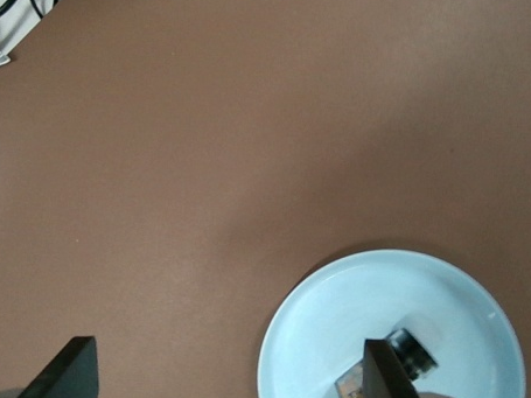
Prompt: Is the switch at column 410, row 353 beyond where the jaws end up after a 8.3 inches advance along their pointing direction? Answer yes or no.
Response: No.

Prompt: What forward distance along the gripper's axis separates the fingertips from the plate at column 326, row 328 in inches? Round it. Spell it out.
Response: Six inches.

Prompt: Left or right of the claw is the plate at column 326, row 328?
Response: Right.

